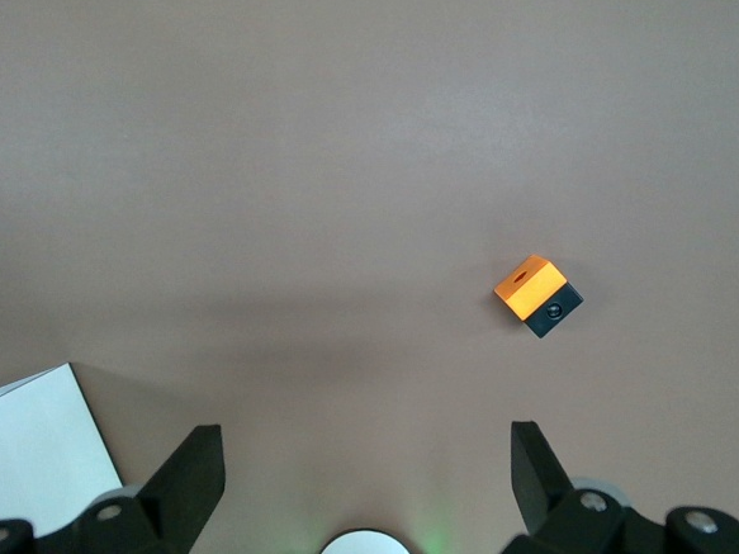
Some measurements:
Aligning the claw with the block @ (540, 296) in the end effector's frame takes 180 mm right and 40 mm down.
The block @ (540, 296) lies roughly 450 mm from the fingertips.
